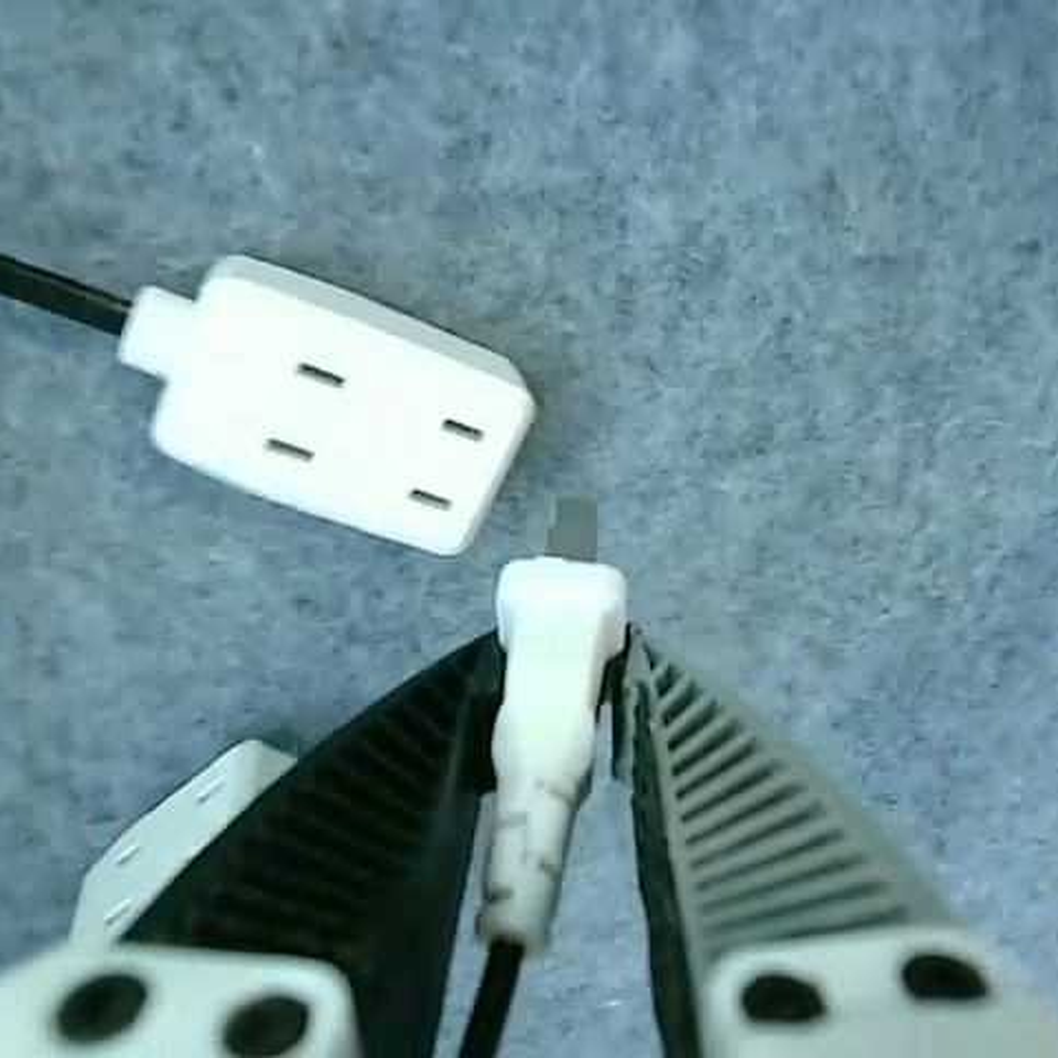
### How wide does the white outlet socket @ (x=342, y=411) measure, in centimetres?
3.2 centimetres, roughly.

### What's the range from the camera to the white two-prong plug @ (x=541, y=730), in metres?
The white two-prong plug @ (x=541, y=730) sits about 0.117 metres away.

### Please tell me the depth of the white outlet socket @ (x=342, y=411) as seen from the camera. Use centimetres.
I'd say 14.2 centimetres.

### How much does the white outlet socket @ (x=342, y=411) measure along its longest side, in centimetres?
Best guess, 5.6 centimetres.

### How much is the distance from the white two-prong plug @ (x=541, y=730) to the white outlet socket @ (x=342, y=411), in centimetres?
It comes to 5.6 centimetres.

